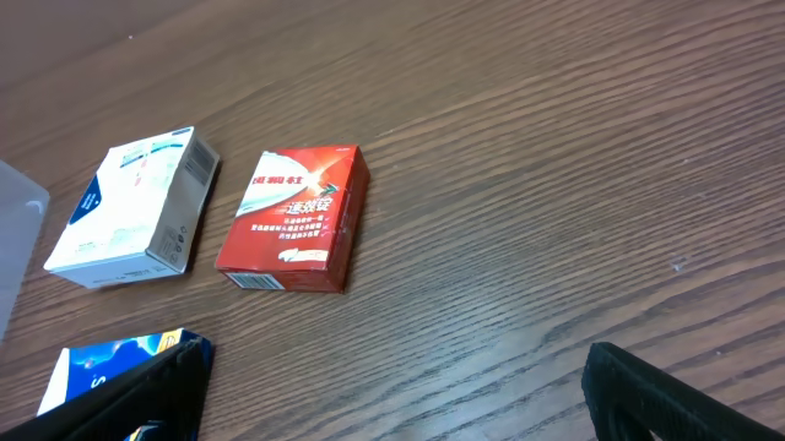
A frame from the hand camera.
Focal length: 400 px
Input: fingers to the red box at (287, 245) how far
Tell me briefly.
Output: It's 0.136 meters.
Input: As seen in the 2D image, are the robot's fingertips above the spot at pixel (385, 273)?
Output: No.
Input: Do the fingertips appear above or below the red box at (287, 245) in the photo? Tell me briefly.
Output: In the photo, the fingertips are below the red box at (287, 245).
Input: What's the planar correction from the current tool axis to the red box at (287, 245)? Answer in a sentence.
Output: It's 0.056 meters to the left and 0.033 meters down in the gripper's frame.
